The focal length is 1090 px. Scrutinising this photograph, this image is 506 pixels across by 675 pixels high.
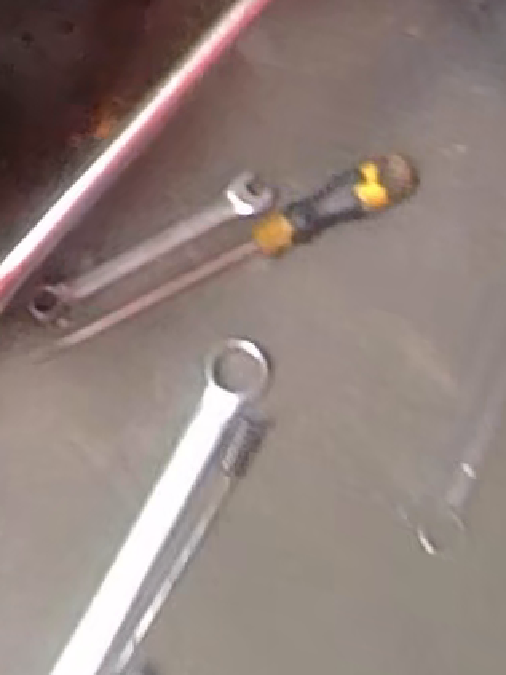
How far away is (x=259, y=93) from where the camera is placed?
700 mm

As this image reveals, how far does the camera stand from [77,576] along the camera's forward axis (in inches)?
24.35

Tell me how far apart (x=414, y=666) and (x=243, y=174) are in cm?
29.3

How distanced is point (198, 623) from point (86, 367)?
15.4 cm

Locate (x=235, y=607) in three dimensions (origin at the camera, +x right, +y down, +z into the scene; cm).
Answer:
(-1.0, 14.2, 61.6)

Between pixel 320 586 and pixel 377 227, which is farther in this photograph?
pixel 377 227

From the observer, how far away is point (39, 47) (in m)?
0.659

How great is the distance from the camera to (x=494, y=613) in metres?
0.611

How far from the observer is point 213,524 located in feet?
2.048

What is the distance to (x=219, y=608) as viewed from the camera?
24.25 inches

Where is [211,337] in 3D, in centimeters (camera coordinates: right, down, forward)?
(-2.5, -0.1, 64.5)

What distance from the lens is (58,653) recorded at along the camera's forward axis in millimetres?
606

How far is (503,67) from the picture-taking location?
27.02 inches

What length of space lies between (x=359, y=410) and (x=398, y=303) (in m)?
0.071

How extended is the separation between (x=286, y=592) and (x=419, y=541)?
0.077 metres

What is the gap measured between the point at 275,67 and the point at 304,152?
0.070 m

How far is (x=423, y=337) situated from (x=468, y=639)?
16.4cm

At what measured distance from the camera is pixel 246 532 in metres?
0.623

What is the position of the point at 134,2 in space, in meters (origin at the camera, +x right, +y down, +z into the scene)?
(-0.076, -0.217, 0.680)
